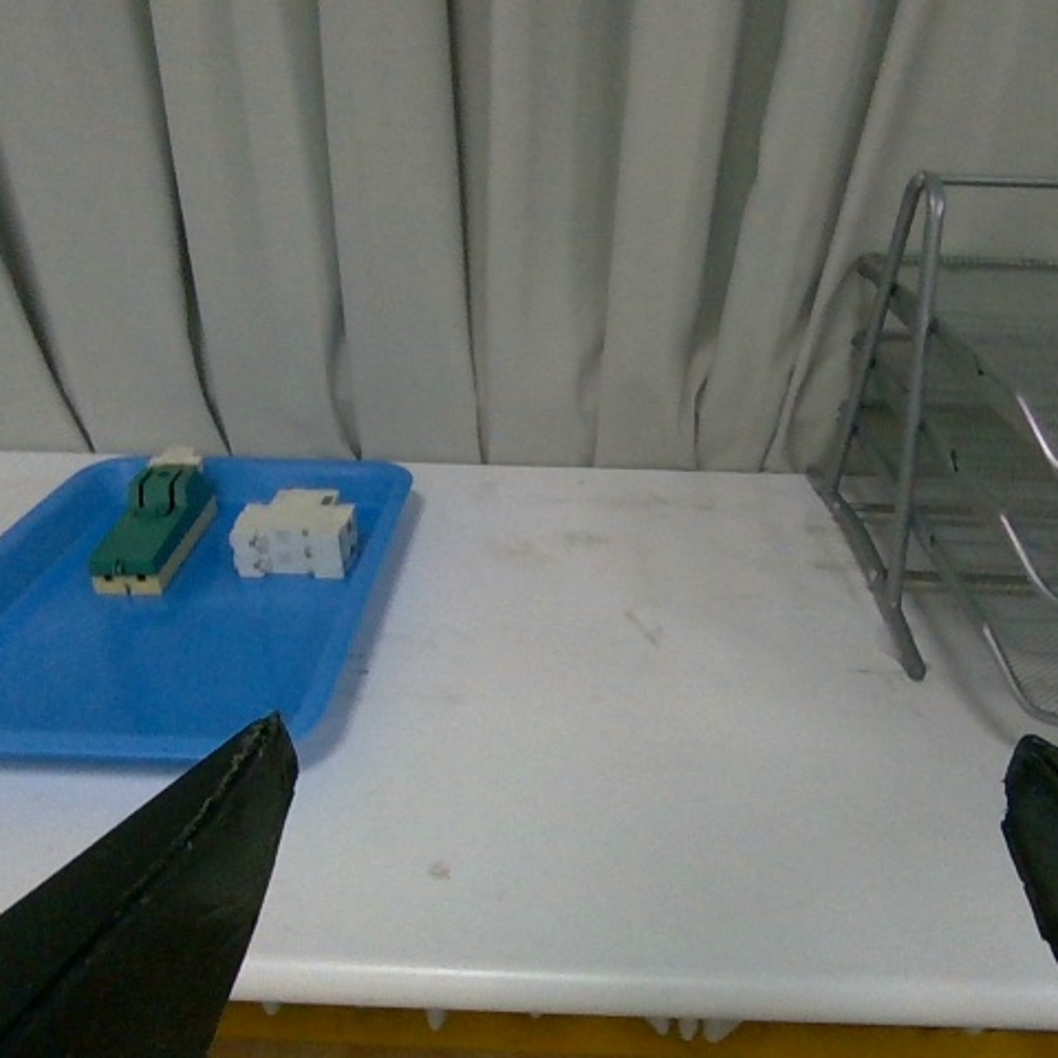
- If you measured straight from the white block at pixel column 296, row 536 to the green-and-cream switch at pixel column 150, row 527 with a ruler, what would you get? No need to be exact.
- 4 inches
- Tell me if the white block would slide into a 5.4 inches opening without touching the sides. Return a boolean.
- true
